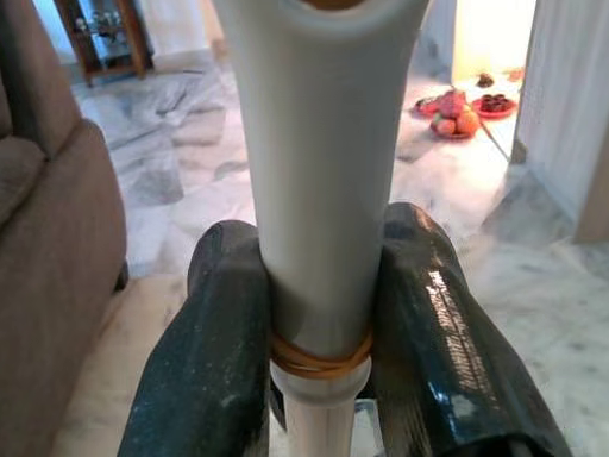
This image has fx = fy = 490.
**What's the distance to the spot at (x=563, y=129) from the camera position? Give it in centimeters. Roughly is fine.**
120

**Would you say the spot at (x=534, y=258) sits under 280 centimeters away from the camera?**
yes

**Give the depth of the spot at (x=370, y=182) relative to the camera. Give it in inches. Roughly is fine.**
3

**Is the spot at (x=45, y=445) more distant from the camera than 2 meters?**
no

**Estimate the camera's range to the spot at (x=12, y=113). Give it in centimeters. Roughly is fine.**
86

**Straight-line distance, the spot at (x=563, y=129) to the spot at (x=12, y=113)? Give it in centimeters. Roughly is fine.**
122

